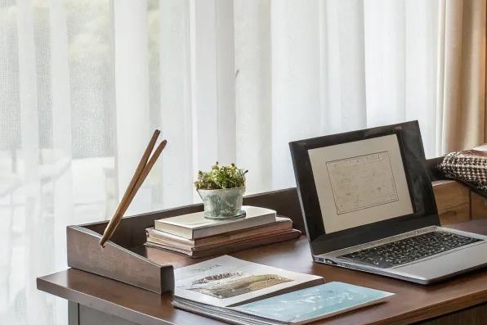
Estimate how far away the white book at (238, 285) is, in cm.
200.4
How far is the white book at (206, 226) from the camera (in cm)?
220.9
